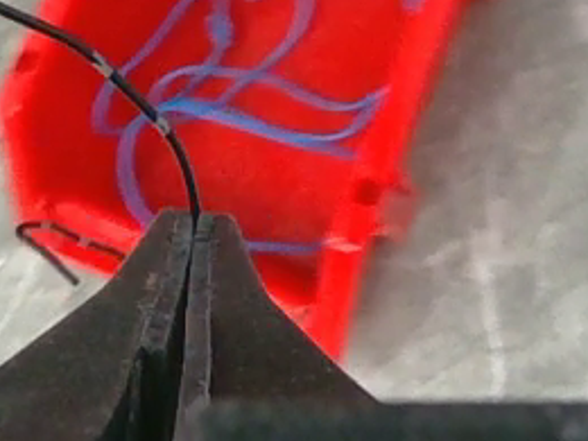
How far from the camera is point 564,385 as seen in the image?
0.327m

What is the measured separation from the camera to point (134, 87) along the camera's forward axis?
345mm

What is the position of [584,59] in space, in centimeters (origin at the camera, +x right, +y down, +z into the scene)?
(9.8, -5.5, 33.5)

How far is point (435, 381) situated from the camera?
13.22 inches

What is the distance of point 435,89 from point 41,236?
0.148 m

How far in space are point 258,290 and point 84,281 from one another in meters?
0.268

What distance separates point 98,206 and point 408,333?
0.369ft

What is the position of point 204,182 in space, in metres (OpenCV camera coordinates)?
(-0.033, -0.014, 0.352)

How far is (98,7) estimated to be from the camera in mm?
308

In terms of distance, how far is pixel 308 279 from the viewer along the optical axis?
1.098 ft

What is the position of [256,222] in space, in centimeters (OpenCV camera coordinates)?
(-1.4, 0.0, 34.9)

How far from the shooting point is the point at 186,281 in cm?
11.1

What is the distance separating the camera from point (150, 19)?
33.9 centimetres

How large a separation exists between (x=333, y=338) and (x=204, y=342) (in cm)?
20.2

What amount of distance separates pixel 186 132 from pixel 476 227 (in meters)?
0.106

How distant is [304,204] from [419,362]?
0.215 feet

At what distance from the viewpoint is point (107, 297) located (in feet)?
0.344

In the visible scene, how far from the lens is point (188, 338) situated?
0.095 meters
